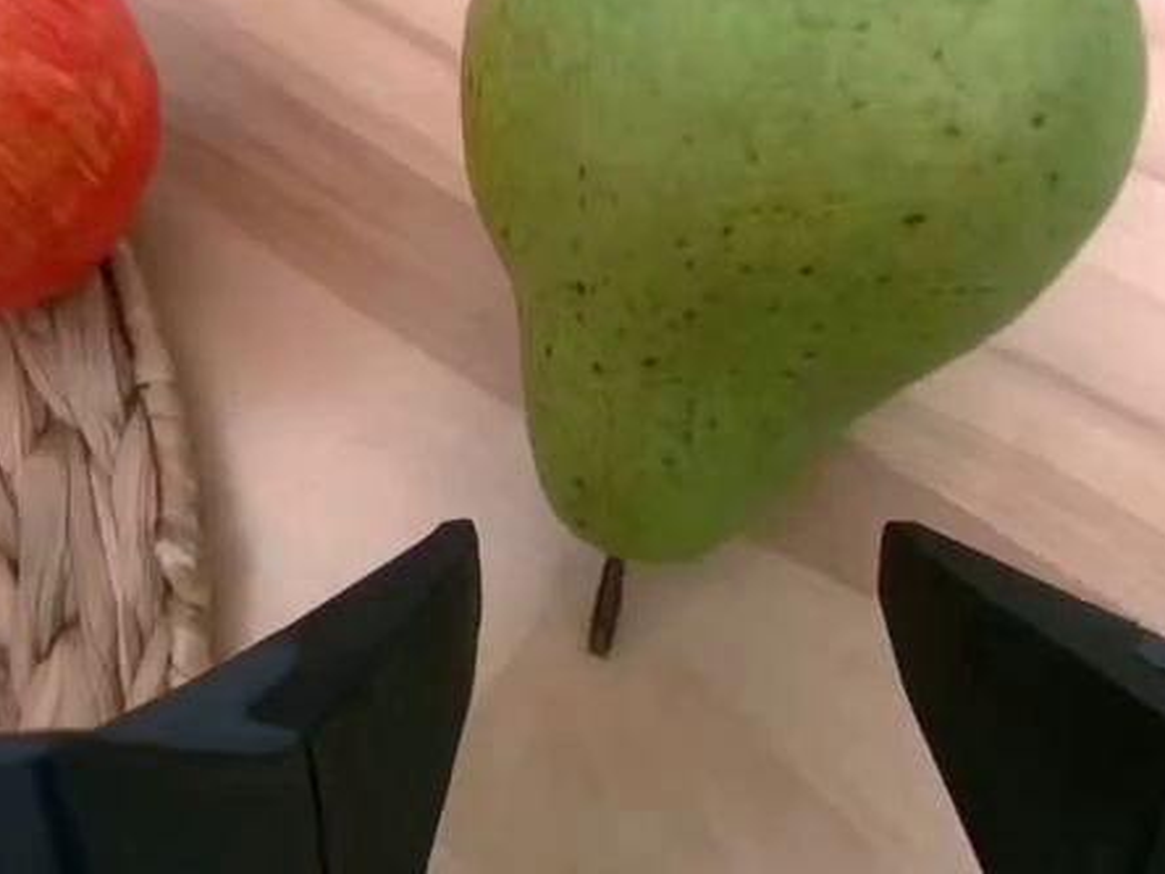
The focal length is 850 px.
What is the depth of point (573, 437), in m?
0.110
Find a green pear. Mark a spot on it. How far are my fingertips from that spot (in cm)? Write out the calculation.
Where the fingertips would meet: pixel (697, 549), depth ≈ 10.9 cm
Green pear: pixel (804, 122), depth ≈ 7.6 cm
Forward = object depth − fingertip depth = 7.6 − 10.9 = -3.3 cm
Right of the fingertips ≈ 0.6 cm
Down from the fingertips ≈ -4.4 cm
Total distance = √(forward² + right² + down²) = √((-3.3)² + 0.6² + (-4.4)²) = 5.5 cm
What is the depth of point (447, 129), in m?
0.164
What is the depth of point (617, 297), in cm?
9.3
